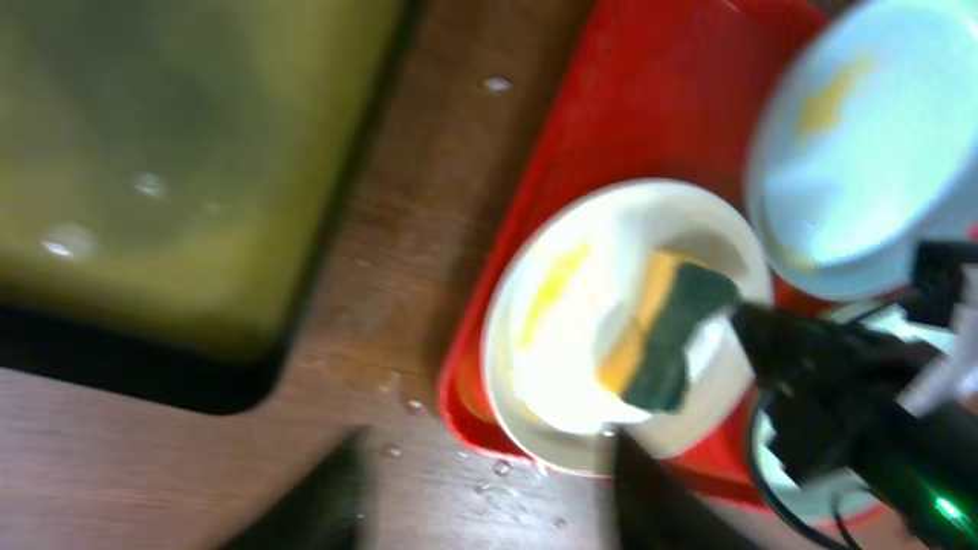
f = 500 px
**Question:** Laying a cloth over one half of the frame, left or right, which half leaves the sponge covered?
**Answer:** right

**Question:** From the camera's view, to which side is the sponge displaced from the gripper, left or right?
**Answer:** right

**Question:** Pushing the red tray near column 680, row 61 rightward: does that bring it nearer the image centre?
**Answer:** no

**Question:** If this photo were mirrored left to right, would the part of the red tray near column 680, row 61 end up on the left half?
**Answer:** yes

